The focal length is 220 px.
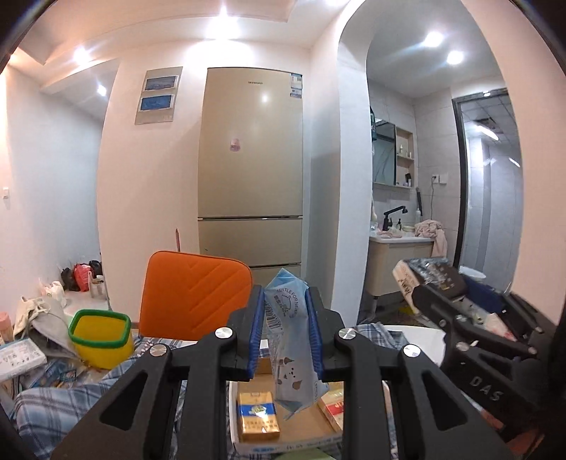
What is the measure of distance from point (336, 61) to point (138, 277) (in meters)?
2.134

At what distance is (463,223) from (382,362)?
2.101m

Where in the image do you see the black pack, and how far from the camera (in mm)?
[425,276], 140 mm

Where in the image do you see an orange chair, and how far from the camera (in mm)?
[193,294], 529 mm

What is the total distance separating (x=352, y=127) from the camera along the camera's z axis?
3.888 feet

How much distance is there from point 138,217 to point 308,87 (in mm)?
1678

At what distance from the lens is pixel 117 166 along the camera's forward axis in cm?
122.8

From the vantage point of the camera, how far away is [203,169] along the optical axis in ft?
3.124

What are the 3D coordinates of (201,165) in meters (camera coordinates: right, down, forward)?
(-0.384, -0.334, 0.945)

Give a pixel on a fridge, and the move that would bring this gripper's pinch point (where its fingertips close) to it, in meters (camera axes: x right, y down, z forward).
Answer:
(251, 170), offset (-0.146, -0.352, 0.879)

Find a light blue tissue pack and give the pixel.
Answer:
(292, 350)

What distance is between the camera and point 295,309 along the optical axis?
4.07 inches

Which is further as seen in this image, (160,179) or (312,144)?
(312,144)

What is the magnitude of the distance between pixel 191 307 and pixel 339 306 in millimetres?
1084

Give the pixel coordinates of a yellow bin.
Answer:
(101,336)

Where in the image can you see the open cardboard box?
(301, 430)

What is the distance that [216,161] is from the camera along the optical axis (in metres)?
0.960

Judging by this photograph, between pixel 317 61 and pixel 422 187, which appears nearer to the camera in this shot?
pixel 317 61

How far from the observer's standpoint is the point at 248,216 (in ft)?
3.419

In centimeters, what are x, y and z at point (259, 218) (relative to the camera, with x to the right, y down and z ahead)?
(-11.2, -8.8, 105.7)

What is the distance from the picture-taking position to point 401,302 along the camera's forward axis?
2089 millimetres

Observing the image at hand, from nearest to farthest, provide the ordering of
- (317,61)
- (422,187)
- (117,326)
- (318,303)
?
(318,303), (117,326), (317,61), (422,187)

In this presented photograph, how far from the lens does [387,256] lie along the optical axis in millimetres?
1382
